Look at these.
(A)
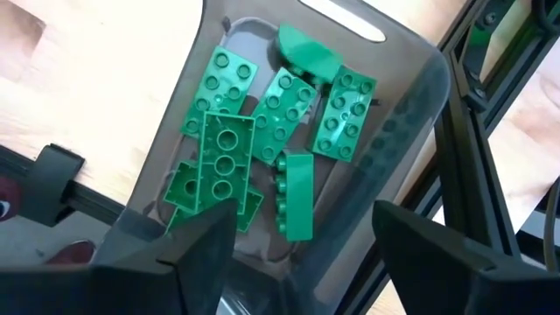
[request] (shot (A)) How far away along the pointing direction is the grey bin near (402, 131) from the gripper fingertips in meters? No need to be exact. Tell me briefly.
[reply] 0.11m forward.
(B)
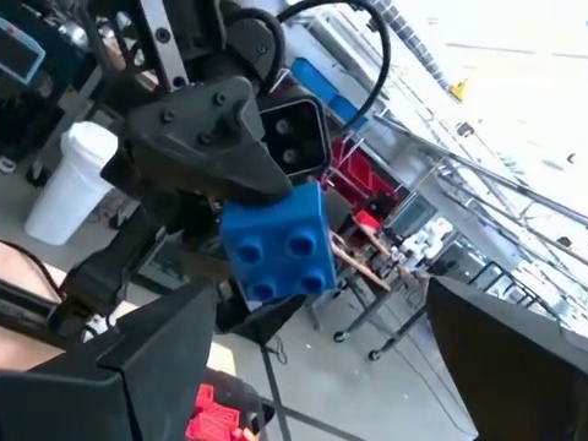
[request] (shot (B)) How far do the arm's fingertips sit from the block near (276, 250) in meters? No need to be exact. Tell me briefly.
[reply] Around 0.02m to the block near (276, 250).
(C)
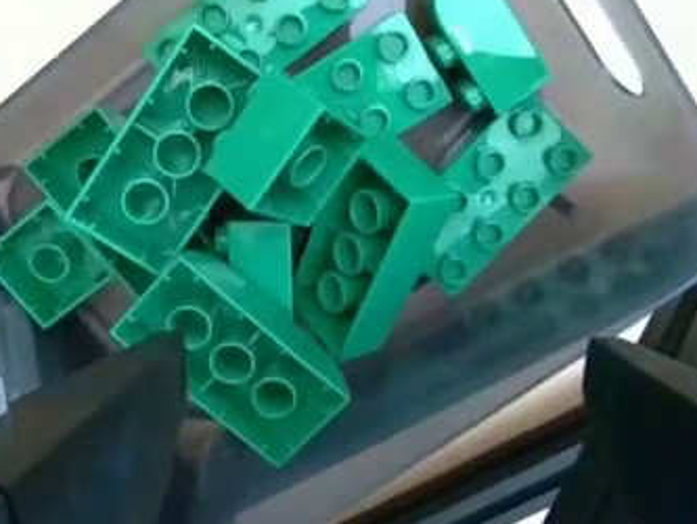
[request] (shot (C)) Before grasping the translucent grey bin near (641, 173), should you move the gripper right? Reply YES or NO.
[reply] YES
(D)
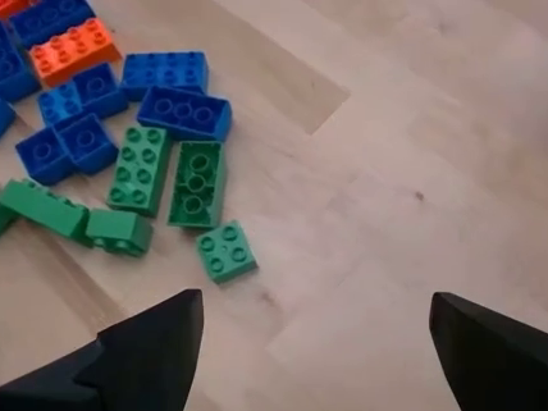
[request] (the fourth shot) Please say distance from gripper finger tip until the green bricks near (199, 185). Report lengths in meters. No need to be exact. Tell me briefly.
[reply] 0.21m away.
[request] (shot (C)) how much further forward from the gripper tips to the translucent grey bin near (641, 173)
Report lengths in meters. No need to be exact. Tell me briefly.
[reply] Approx. 0.13m.
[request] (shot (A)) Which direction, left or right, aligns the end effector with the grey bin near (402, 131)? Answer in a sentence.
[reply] That's right.
